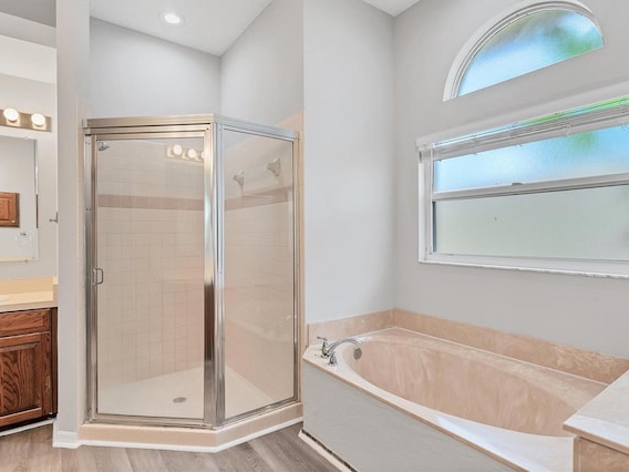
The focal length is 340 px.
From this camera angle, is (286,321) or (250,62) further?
(250,62)

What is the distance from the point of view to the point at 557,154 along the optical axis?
1986 mm

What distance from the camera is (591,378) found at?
1.77 metres

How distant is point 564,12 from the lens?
77.8 inches

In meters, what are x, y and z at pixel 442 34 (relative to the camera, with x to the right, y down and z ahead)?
(0.90, -1.41, 2.43)

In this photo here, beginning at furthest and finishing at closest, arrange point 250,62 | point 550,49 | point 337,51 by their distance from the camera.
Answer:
point 250,62
point 337,51
point 550,49

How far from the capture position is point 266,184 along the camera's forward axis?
7.82ft

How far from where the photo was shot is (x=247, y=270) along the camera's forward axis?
2.31 meters

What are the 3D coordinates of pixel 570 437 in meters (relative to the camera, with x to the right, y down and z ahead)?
(0.98, 0.77, 1.33)

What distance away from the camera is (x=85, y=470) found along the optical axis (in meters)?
1.78

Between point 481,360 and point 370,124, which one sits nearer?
point 481,360

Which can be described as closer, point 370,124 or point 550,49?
point 550,49

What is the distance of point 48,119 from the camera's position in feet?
8.66

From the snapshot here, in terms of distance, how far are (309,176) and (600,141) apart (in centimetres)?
162

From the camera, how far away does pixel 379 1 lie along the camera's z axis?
2.57 metres

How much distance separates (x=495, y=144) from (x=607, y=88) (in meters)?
0.59

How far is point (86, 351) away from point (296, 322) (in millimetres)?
1316

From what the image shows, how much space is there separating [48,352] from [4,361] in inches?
8.5

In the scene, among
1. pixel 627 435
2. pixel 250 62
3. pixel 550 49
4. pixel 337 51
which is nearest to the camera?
pixel 627 435

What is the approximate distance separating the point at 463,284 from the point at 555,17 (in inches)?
65.8

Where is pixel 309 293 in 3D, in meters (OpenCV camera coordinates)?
(-0.04, 0.39, 2.36)

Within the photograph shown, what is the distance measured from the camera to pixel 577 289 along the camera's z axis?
6.00ft

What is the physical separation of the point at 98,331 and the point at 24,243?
110 cm
